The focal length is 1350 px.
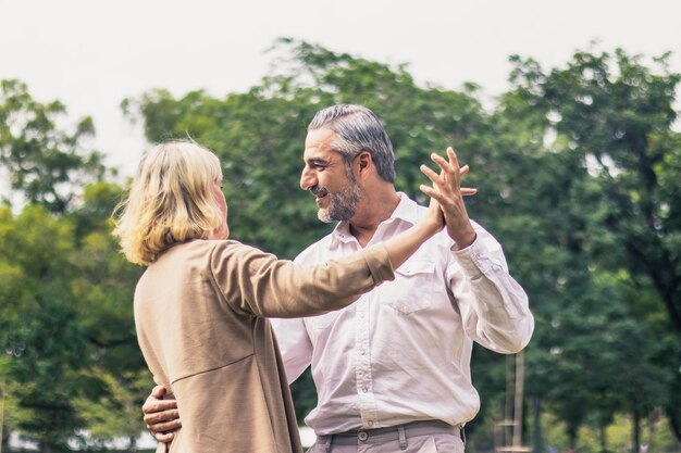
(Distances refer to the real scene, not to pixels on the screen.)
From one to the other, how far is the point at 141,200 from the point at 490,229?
75.7 ft

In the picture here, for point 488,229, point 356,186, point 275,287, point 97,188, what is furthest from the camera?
point 97,188

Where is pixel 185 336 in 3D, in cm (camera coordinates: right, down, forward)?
(-38, 27, 332)

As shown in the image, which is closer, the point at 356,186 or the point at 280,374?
the point at 280,374

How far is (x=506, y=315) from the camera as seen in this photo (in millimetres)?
3695

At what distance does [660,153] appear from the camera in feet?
95.2

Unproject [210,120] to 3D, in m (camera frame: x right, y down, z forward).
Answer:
(-3.25, -2.66, 33.78)

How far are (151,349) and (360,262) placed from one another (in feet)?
2.19

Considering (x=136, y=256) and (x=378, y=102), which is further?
(x=378, y=102)

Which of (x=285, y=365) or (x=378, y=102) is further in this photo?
(x=378, y=102)

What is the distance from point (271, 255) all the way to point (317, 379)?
3.03 ft

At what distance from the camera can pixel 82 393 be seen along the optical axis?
104ft

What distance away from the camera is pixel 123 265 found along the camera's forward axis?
3069 cm

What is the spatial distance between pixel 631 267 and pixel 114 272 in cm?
1176

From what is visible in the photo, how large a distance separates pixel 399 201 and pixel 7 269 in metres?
27.8

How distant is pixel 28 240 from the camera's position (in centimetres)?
3158

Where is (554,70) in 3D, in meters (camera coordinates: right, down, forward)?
(4.77, -3.50, 30.16)

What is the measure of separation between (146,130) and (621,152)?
1371cm

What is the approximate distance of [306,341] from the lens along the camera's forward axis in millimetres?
4211

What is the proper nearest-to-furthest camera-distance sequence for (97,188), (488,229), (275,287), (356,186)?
1. (275,287)
2. (356,186)
3. (488,229)
4. (97,188)

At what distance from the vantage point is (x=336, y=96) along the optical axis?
27.1 metres

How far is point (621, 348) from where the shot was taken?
28.0 meters

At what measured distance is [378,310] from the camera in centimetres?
396
